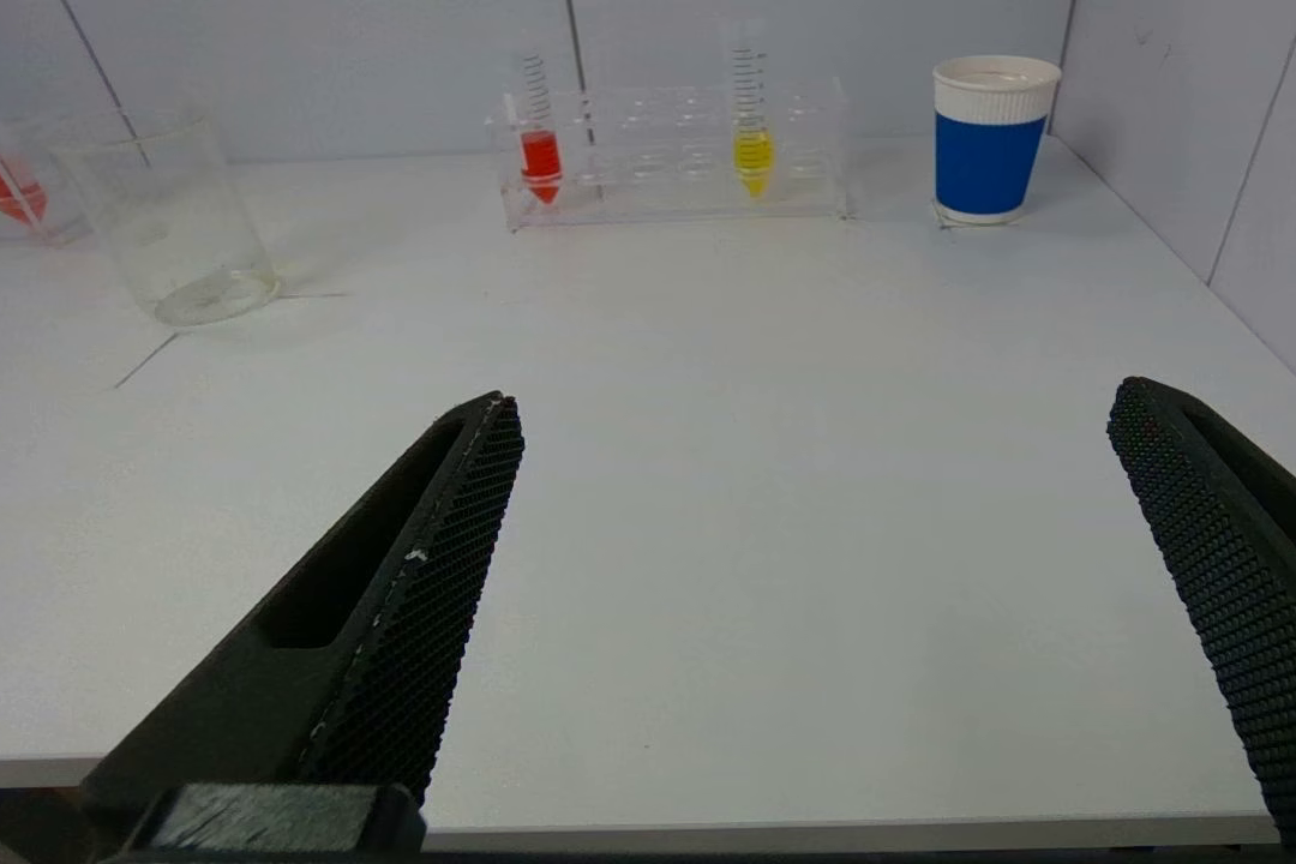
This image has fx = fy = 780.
Tell me the width of the blue-and-white cup seen at column 993, row 88 in the real world. Round it. Use a full sentence. Answer: The physical width of the blue-and-white cup seen at column 993, row 88 comes out to 6 cm.
The blue-and-white cup seen at column 993, row 88, length end to end? Round it. Use a full sentence. Answer: Taking its longest dimension, the blue-and-white cup seen at column 993, row 88 measures about 11 cm.
How far away from the viewer does the blue-and-white cup seen at column 993, row 88 sit? Round it. Use a full sentence. Answer: The estimated depth of the blue-and-white cup seen at column 993, row 88 from the camera is 46 cm.
